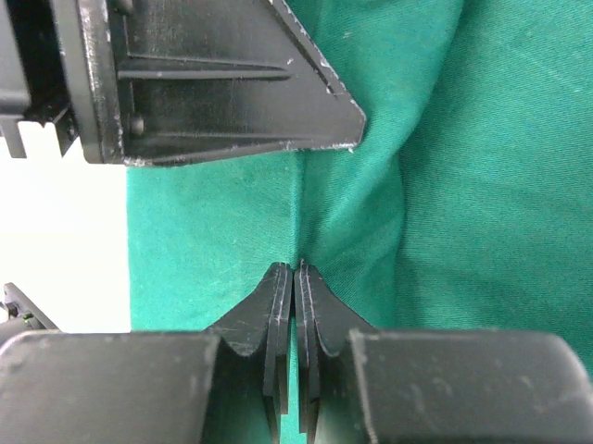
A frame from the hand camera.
Out of point <220, 103> and point <545, 151>, which one is the farther away?
a: point <220, 103>
b: point <545, 151>
b
Estimate the distance that separates point <518, 279> and point <545, 151>.
a: 5 centimeters
b: 11 centimeters
a
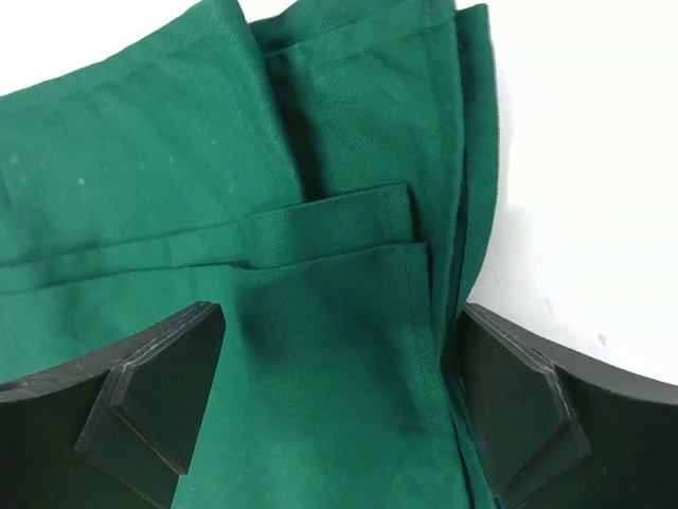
Out of point <611, 485> and point <393, 95>, which one is the farther away?
a: point <393, 95>
b: point <611, 485>
a
Estimate the distance that separates point <386, 406> and point <157, 300>.
a: 10 centimeters
b: 17 centimeters
c: 6 centimeters
d: 4 centimeters
a
